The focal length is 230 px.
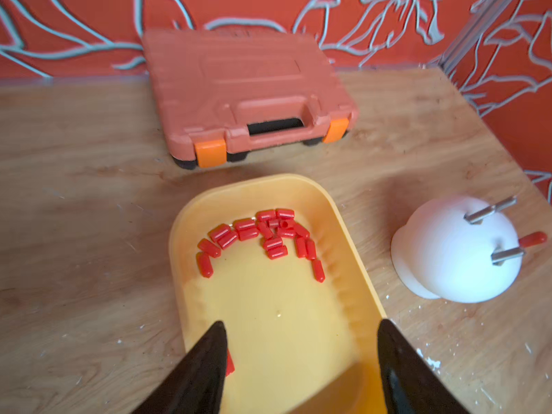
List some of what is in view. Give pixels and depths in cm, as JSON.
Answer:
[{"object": "yellow tray", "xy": [174, 247], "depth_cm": 21.0}]

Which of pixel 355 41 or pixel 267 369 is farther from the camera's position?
pixel 355 41

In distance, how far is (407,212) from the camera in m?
0.350

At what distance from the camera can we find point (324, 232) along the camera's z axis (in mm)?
274

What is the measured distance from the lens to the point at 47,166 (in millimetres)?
287

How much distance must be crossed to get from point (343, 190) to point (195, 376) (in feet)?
1.009

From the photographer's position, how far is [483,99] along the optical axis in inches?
22.31

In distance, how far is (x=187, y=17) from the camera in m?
0.351

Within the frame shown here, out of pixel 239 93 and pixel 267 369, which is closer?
pixel 267 369

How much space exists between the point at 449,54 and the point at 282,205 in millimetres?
700

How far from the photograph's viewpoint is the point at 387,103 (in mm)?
464

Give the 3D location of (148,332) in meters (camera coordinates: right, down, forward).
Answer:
(-0.118, 0.110, 0.237)

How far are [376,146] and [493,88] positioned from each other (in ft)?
1.489

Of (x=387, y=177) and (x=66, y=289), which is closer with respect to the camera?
(x=66, y=289)

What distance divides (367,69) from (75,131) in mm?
557

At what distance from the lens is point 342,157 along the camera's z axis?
37.4 cm

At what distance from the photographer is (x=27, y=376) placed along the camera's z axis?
0.700ft

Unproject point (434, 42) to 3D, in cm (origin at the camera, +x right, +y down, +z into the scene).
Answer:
(41.6, -40.4, 55.6)
